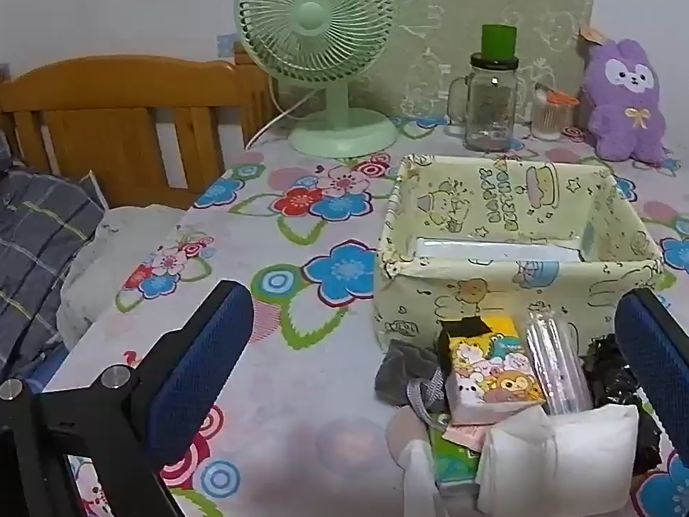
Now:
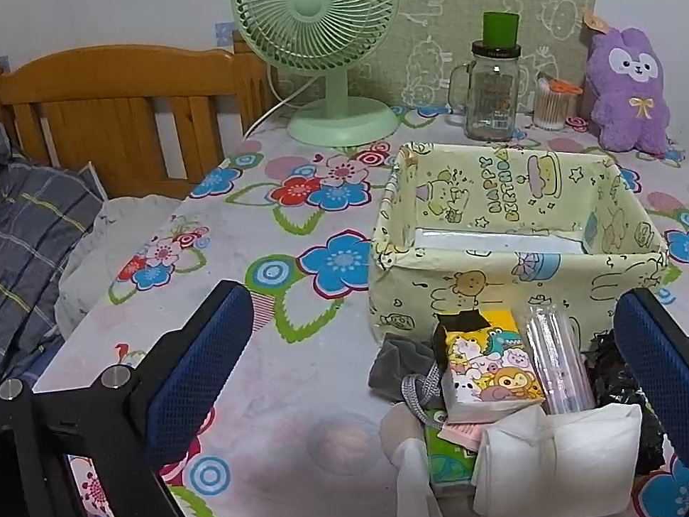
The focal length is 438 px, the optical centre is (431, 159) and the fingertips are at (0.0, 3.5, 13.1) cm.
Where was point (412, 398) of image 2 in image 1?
[417, 401]
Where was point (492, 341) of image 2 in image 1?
[494, 346]
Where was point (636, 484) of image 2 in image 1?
[634, 483]
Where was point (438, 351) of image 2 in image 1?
[442, 356]
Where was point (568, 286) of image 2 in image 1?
[566, 293]
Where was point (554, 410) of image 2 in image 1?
[554, 411]
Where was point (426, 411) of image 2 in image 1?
[431, 414]
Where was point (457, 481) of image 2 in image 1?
[461, 480]
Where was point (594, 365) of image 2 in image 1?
[591, 368]
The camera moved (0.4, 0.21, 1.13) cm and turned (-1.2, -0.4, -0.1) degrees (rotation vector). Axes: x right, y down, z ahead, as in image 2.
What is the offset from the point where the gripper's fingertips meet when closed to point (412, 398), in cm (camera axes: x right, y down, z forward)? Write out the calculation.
Same point in image 1: (417, 401)
Lens distortion: too large to triangulate
Depth by eye ≈ 22.4 cm
Right of the camera ≈ -1.1 cm
Down from the camera ≈ 13.6 cm
From the fingertips = (right, down, depth) - fingertips = (-1.1, 13.6, 22.4) - (0.0, 3.5, 13.1) = (-1.1, 10.1, 9.3) cm
Is that point where the fingertips would close? no
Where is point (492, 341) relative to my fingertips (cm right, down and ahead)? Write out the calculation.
Same point in image 1: (494, 346)
Lens distortion: too large to triangulate
Depth by eye ≈ 24.3 cm
Right of the camera ≈ 3.6 cm
Down from the camera ≈ 10.8 cm
From the fingertips = (right, down, depth) - fingertips = (3.6, 10.8, 24.3) - (0.0, 3.5, 13.1) = (3.6, 7.3, 11.2) cm
Is that point where the fingertips would close? no
